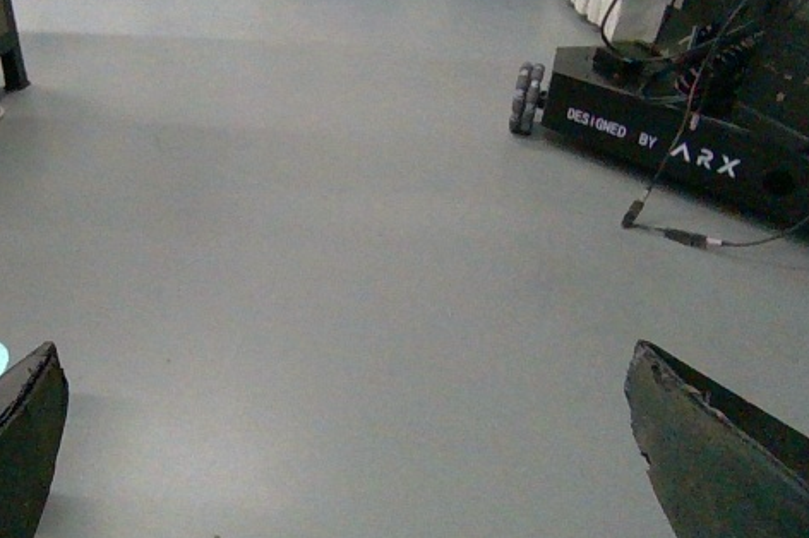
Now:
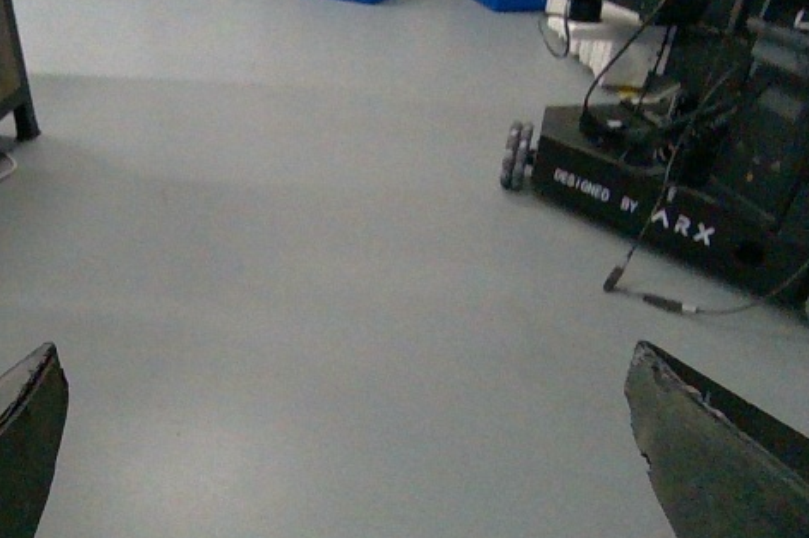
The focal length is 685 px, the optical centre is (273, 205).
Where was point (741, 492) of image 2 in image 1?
on the gripper
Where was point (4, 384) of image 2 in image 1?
on the gripper
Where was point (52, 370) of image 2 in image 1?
on the gripper
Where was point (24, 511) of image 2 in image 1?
on the gripper
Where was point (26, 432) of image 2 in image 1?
on the gripper
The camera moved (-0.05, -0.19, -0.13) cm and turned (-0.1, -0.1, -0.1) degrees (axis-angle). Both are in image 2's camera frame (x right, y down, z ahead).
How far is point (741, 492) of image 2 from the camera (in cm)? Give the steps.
Same point in image 1: it moves with the camera, so can't triangulate
Depth by eye ~ 7.7 cm
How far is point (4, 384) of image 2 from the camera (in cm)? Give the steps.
Same point in image 1: it moves with the camera, so can't triangulate
Depth by eye ~ 8.6 cm
